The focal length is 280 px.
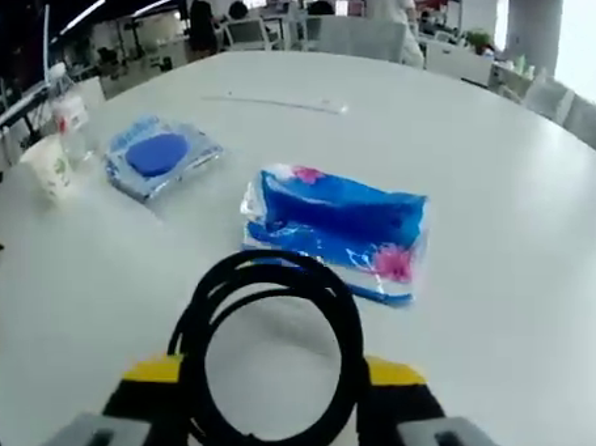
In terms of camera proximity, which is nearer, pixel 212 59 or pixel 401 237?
pixel 401 237

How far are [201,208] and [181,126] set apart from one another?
0.18m

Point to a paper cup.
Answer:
[47, 166]

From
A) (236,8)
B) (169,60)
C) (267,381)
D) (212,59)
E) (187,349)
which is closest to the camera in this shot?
(187,349)

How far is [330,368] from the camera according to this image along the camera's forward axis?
141mm

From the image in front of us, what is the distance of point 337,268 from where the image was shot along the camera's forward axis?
0.19 meters

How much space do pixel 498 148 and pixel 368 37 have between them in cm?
98.2

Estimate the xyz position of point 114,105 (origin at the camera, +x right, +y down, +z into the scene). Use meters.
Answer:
(-0.504, -0.346, 0.596)

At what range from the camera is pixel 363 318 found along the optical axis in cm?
16.4

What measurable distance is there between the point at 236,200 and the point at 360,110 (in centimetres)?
28.5

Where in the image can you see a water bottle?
(71, 117)

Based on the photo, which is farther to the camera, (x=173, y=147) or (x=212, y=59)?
(x=212, y=59)

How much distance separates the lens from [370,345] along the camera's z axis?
151 mm

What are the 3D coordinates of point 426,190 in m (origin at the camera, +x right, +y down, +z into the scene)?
(0.133, -0.035, 0.261)

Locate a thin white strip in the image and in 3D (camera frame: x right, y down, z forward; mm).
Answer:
(274,102), at (-37, -211, 446)

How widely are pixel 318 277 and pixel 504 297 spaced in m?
0.16

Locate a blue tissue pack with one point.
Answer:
(339, 229)

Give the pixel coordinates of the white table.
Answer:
(523, 263)

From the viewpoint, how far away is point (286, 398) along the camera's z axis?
128 mm

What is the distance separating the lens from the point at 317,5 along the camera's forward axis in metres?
2.07

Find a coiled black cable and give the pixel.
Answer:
(269, 353)

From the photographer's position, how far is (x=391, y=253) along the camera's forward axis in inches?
7.55

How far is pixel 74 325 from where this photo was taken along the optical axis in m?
0.15
